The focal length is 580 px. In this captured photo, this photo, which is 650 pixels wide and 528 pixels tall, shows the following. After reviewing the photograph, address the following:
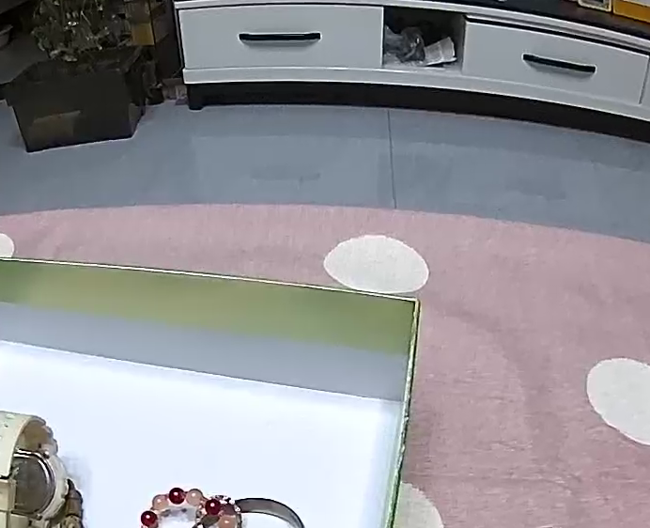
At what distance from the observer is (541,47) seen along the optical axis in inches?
62.30

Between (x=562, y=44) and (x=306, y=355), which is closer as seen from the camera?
(x=306, y=355)

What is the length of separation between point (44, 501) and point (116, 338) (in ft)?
0.356

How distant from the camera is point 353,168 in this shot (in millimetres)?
1499

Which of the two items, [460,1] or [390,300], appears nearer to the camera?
[390,300]

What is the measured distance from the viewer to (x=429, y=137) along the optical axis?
1.648 meters

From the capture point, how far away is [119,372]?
32.2 cm

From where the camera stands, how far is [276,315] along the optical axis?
0.284 m

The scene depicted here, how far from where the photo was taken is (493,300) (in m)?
0.381

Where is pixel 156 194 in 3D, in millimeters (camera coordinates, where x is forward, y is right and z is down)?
(1401, -415, -181)

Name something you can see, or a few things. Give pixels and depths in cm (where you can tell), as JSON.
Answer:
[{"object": "silver bangle", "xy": [281, 516]}, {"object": "cream watch", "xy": [8, 488], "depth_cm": 19.7}, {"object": "green-rimmed white box", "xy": [384, 478]}]

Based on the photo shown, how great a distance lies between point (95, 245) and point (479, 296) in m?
0.289

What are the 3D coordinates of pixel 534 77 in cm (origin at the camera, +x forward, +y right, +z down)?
(164.4, 64.3, -59.4)

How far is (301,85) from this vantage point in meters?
1.773

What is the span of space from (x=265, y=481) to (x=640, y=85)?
1836 mm

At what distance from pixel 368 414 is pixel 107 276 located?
0.515 feet

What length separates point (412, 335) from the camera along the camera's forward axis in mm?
255

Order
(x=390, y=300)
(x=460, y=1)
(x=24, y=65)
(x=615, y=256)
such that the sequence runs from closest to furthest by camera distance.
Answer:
1. (x=390, y=300)
2. (x=615, y=256)
3. (x=460, y=1)
4. (x=24, y=65)
